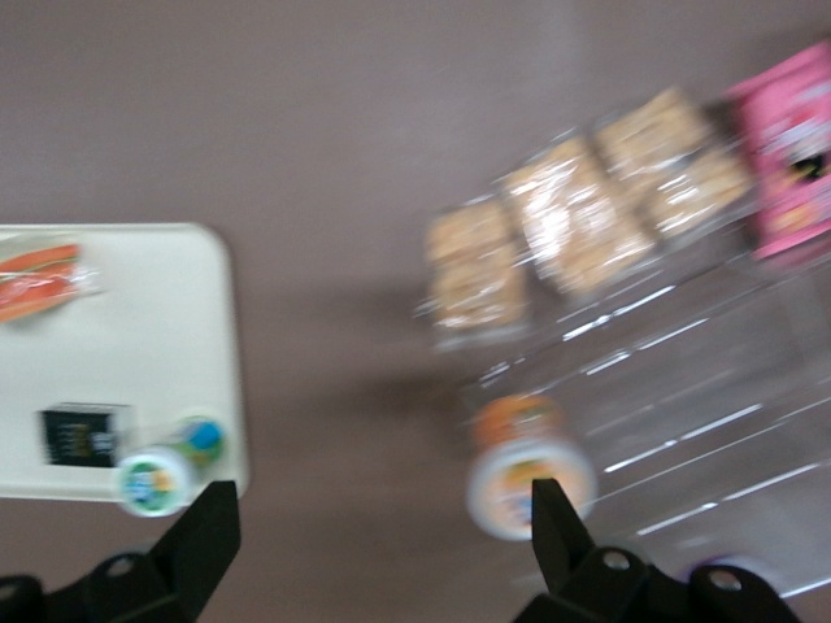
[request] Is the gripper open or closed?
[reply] It is open.
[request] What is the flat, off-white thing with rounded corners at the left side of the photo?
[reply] It is a tray with a few items on it.
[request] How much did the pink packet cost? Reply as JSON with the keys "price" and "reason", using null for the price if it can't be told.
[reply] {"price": null, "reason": "The photo does not show what the packet cost."}
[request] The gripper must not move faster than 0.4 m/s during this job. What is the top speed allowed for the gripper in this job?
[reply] The top speed allowed is 0.4 m/s.
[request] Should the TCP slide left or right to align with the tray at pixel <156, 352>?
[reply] left
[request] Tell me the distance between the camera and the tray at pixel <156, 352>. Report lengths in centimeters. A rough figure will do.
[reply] 46
